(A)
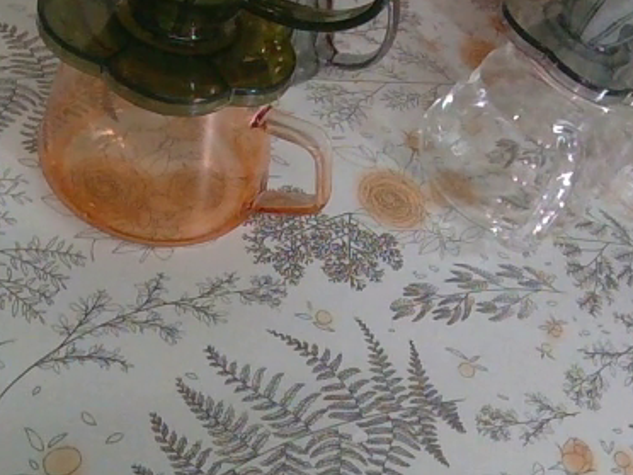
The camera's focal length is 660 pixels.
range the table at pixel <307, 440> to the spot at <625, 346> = 7.6 inches
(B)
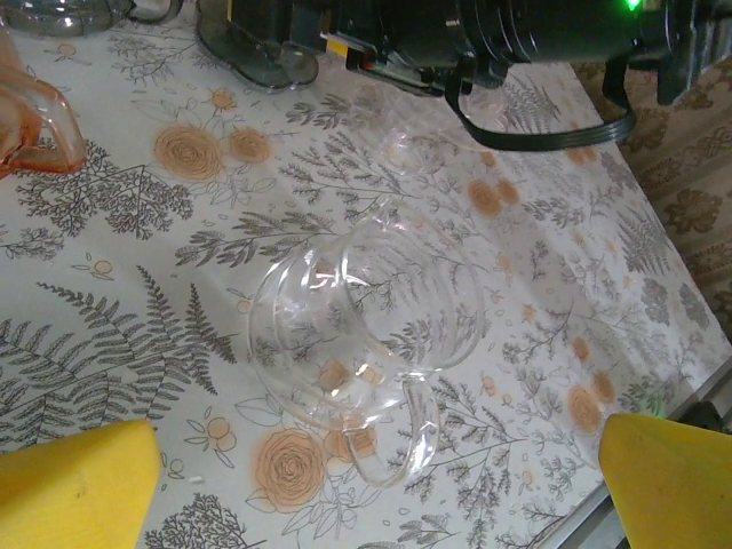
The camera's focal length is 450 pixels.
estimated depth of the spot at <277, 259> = 10.9 inches
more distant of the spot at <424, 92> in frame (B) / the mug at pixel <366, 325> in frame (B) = the mug at pixel <366, 325> in frame (B)
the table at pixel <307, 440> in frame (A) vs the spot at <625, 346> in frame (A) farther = the spot at <625, 346> in frame (A)
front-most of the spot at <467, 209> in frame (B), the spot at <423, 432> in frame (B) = the spot at <423, 432> in frame (B)
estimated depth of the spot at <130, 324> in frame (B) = 8.7 inches
